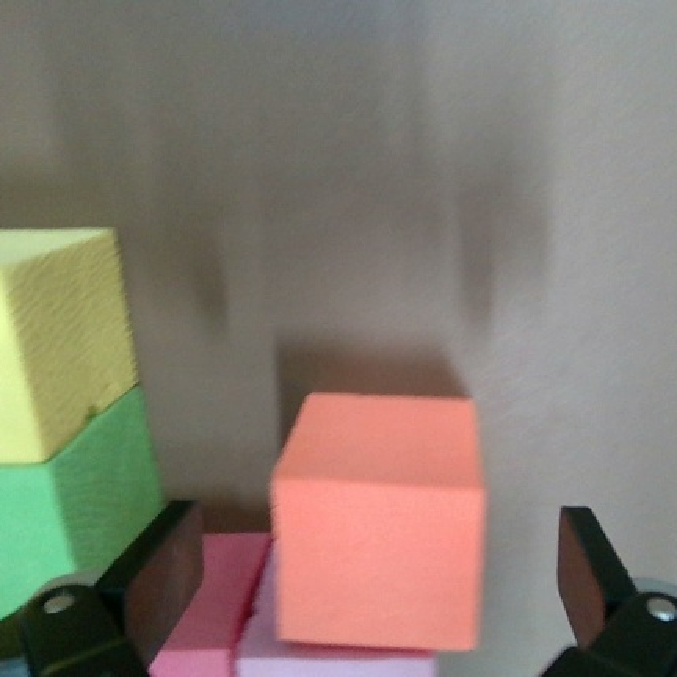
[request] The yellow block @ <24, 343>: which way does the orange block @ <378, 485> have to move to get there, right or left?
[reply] left
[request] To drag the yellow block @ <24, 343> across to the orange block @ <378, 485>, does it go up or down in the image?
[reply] down
